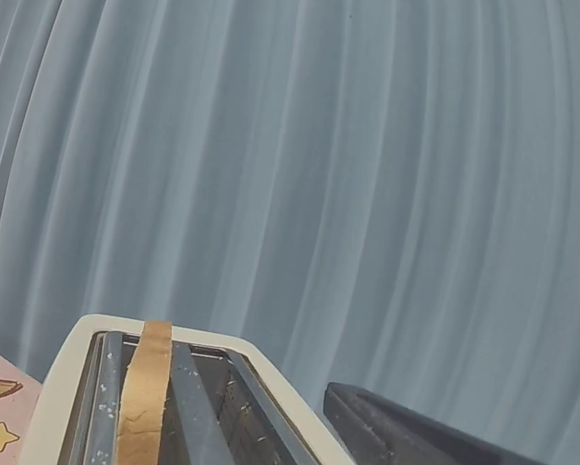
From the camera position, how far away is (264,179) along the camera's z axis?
79.9cm

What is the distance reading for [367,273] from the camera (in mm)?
768

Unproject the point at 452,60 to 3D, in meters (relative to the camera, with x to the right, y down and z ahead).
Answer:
(0.387, -0.368, 0.769)

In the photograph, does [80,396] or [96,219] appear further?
[96,219]

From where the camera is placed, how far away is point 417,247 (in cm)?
77.7

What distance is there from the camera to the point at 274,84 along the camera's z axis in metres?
0.806

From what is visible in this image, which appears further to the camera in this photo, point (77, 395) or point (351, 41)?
point (351, 41)

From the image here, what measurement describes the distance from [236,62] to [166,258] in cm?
50.9

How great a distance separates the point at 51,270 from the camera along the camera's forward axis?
86.3 cm

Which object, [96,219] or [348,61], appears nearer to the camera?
[348,61]

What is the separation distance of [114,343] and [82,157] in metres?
0.876

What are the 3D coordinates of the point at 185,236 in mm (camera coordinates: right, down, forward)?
(-237, 12, 803)

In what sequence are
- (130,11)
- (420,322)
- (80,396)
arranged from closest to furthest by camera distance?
1. (80,396)
2. (420,322)
3. (130,11)

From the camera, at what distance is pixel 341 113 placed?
2.602 ft

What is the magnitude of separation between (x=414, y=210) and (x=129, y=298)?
2.282ft

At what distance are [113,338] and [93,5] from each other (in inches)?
45.79

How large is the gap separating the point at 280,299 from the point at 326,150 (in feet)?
1.102

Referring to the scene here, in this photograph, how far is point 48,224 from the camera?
0.865 metres

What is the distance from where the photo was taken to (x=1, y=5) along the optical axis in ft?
3.090

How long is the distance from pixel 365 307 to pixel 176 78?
704 millimetres

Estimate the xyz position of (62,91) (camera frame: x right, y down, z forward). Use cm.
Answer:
(-66.5, -43.7, 88.0)

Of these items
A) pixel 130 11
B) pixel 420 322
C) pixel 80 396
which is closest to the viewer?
pixel 80 396

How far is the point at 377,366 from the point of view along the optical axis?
0.771 metres
